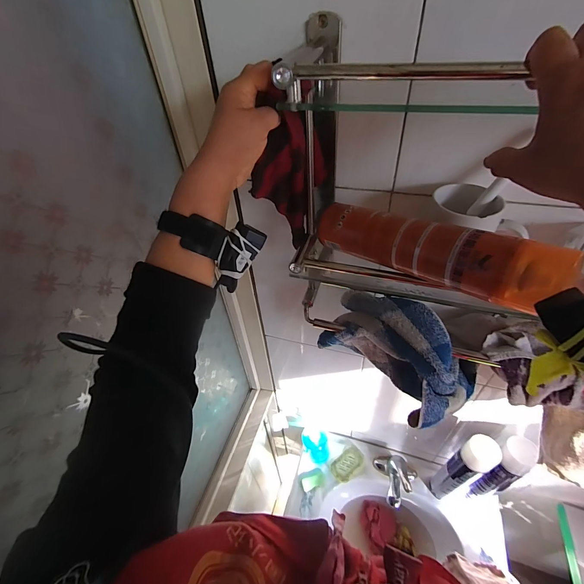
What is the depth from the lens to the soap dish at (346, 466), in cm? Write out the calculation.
Edge pixels: (361, 451), (334, 478)
True span across the line of sight ≈ 11.6 cm
Span in the image = √((361 - 334)² + (478 - 451)²) = 38 px
Focal length ≈ 310 px
Depth = focal length · true span / span in the image = 310 · 11.6 / 38 = 94.6 cm
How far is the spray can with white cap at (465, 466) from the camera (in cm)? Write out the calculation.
Edge pixels: (433, 494), (495, 441)
True span across the line of sight ≈ 20.2 cm
Span in the image = √((495 - 433)² + (494 - 441)²) = 82 px
Depth = focal length · true span / span in the image = 310 · 20.2 / 82 = 76.4 cm
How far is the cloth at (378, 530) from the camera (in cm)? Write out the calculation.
Edge pixels: (378, 502), (378, 554)
True span across the line of sight ≈ 15.2 cm
Span in the image = 554 - 502 = 52 px
Depth = focal length · true span / span in the image = 310 · 15.2 / 52 = 90.6 cm
